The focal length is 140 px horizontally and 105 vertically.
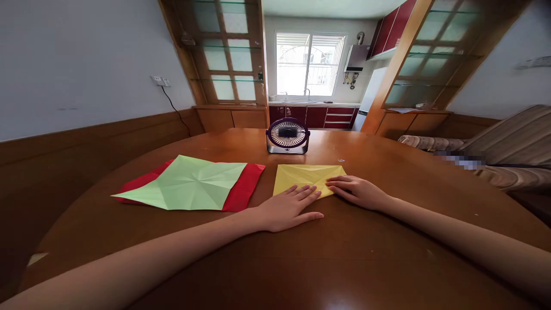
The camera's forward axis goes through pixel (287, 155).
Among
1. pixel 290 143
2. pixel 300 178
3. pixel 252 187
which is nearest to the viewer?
pixel 252 187

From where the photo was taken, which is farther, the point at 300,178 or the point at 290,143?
the point at 290,143

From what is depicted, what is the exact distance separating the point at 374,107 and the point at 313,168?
2.00 m

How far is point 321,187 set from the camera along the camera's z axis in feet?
1.16

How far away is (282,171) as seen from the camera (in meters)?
0.42

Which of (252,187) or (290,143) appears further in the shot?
(290,143)

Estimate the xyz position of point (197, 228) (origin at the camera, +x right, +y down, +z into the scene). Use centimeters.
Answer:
(-13.0, 14.0, 19.8)

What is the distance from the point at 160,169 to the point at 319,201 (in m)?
0.45

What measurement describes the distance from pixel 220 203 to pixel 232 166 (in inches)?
6.70

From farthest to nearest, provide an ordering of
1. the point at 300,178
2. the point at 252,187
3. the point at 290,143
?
the point at 290,143 → the point at 300,178 → the point at 252,187

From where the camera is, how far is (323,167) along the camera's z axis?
17.39 inches

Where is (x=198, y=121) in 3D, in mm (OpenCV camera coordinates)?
(-1084, -557, 1655)

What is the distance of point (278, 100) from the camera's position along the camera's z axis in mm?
3178

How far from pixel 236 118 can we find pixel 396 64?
2027 millimetres

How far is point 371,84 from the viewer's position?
92.81 inches

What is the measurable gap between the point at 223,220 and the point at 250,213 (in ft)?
0.14

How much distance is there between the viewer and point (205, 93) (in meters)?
1.73

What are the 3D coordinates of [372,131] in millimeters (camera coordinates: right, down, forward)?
(1150, -449, 1866)

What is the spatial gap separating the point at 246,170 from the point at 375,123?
2004 millimetres

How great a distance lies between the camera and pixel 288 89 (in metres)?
3.21

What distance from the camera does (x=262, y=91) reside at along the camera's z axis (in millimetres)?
1649

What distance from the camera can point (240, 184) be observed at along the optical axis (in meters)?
0.35
